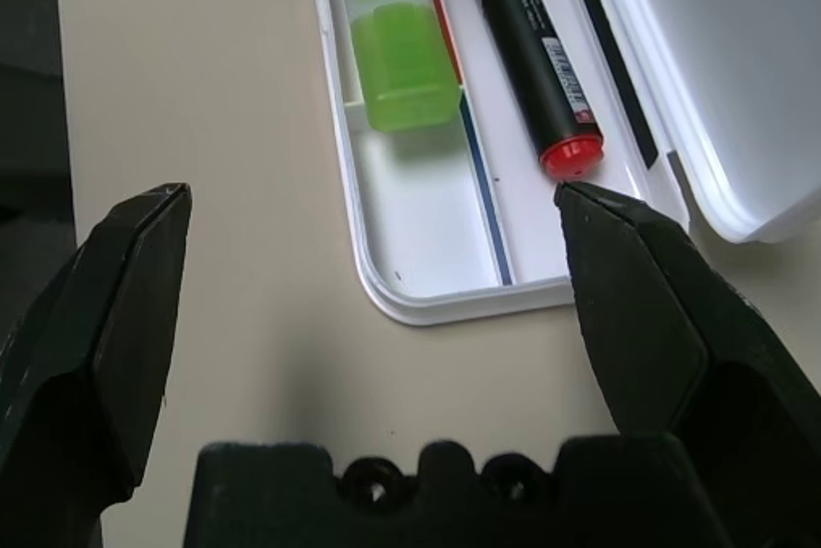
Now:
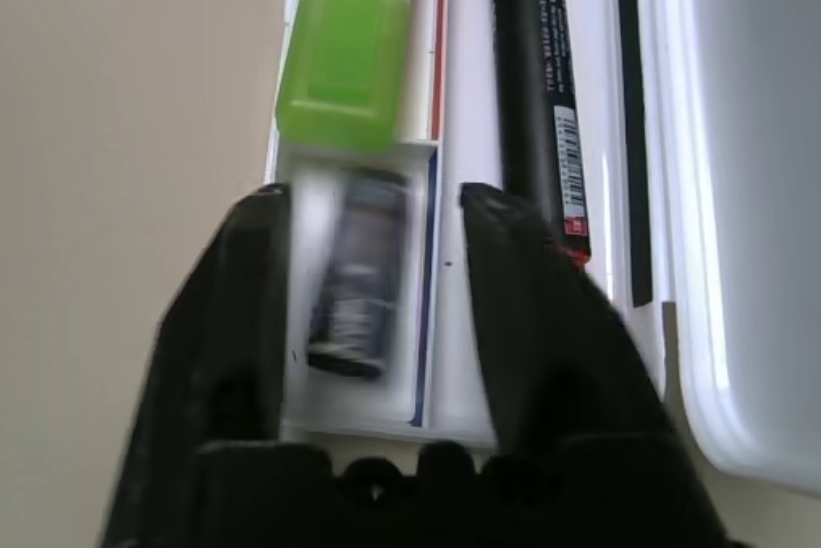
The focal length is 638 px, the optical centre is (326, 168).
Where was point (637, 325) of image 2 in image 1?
[655, 184]
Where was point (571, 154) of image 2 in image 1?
[565, 69]
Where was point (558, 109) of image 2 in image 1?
[545, 40]
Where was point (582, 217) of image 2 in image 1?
[587, 109]
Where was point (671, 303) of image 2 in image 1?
[673, 151]
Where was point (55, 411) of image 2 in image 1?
[222, 362]
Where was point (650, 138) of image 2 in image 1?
[620, 44]
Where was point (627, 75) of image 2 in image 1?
[590, 7]
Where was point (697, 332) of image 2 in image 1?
[697, 162]
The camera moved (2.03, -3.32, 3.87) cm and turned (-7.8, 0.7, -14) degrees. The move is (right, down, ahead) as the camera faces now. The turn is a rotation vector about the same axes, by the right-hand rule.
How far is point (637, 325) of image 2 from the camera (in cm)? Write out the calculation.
Same point in image 1: (655, 184)
Lens distortion: small
With the camera's turn undone = (655, 184) rotated by (7.8, -0.7, 14) degrees = (641, 176)
Disparity in y = 176 - 325 = -149 px
Pixels from centre = 176 - 168 = 8 px
Depth = (focal length * move down - pixels from centre * move ahead) / disparity = (638 * (-3.32) - 8 * 3.87) / (-149) = (-2118.16 - 30.96) / (-149) = -2149.12 / (-149) = 14.4 cm
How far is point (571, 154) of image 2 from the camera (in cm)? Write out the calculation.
Same point in image 1: (565, 69)
Lens distortion: small
With the camera's turn undone = (565, 69) rotated by (7.8, -0.7, 14) degrees = (590, 41)
Disparity in y = 41 - 154 = -113 px
Pixels from centre = 41 - 168 = -127 px
Depth = (focal length * move down - pixels from centre * move ahead) / disparity = (638 * (-3.32) - (-127) * 3.87) / (-113) = (-2118.16 - (-491.49)) / (-113) = -1626.67 / (-113) = 14.4 cm
